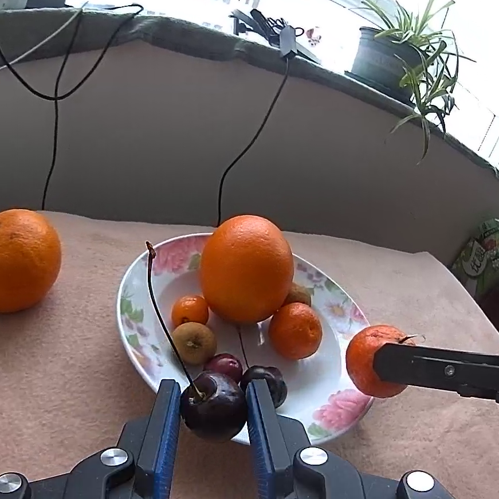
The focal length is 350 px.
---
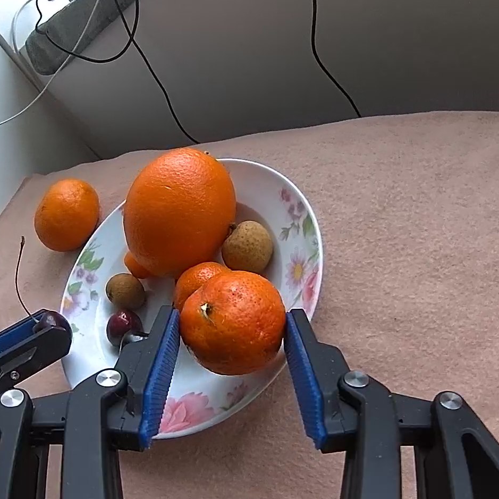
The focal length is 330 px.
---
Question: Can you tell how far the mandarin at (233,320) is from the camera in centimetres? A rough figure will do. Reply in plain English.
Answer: About 10cm.

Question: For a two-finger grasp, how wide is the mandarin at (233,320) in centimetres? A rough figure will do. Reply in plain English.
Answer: I'd put it at 4cm.

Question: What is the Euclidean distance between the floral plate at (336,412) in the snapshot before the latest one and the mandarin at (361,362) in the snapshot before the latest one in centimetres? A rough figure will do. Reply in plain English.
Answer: They're about 4cm apart.

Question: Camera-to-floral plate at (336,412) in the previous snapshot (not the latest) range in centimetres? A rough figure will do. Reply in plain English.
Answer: I'd say 19cm.

